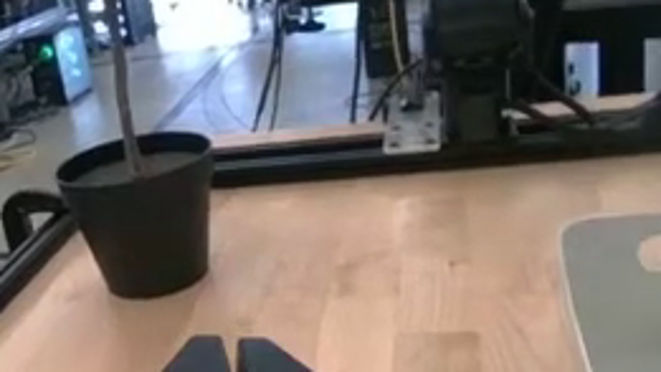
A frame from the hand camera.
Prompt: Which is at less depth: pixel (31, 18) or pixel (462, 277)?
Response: pixel (462, 277)

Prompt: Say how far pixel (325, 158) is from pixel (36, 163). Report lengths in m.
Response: 3.631

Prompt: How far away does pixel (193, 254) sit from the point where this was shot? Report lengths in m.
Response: 0.604

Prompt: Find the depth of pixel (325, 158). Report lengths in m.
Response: 0.797

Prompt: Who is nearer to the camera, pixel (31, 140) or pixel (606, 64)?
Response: pixel (606, 64)

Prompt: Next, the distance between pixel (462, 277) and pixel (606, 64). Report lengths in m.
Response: 0.675

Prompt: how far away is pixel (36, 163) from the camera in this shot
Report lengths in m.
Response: 4.094

